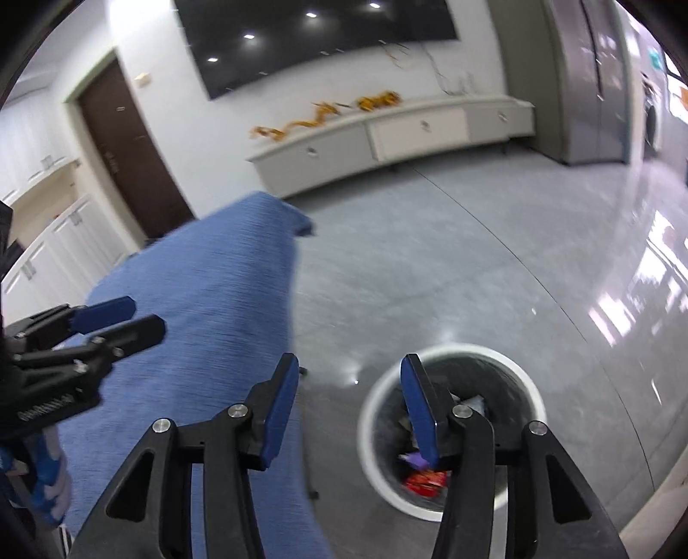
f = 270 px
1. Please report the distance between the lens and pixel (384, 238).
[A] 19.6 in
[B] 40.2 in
[B]
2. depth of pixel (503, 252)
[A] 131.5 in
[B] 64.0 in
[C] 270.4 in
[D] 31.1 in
[D]
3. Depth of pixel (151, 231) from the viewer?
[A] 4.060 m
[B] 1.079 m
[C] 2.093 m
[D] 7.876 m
[C]
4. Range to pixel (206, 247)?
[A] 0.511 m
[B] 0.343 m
[B]
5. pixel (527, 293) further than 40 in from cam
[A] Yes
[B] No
[B]
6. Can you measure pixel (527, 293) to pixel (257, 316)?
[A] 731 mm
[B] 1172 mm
[A]
